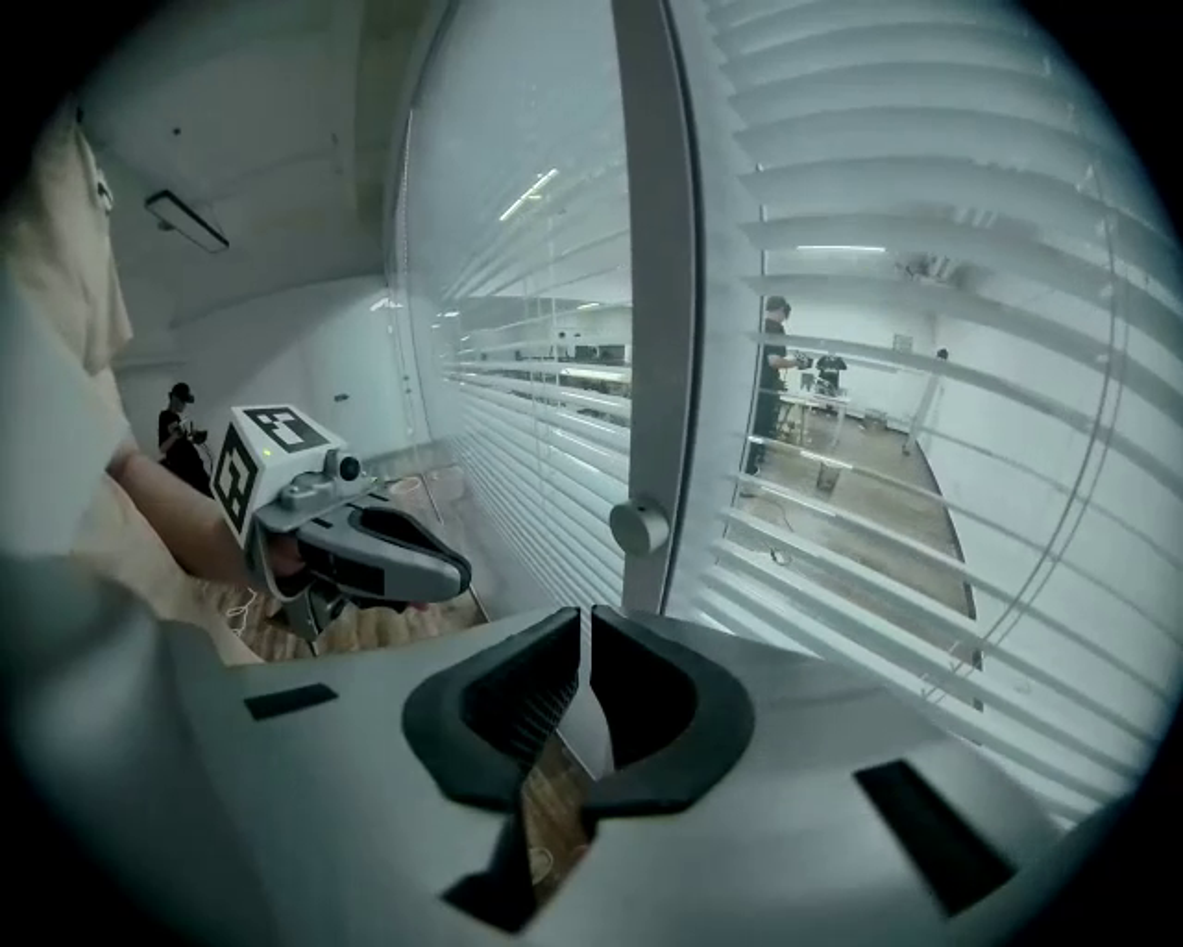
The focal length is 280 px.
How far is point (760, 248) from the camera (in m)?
0.083
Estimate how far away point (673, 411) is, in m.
0.117
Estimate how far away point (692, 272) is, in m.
0.090
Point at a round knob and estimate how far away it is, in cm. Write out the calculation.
Position in the image: (638, 528)
Edge pixels: (629, 502), (653, 552)
Size in the image = √((653 − 629)² + (552 − 502)²) = 55 px
Actual size ≈ 2.9 cm
Distance = focal length × actual size ÷ size in the image = 280 × 2.9 ÷ 55 = 14.8 cm
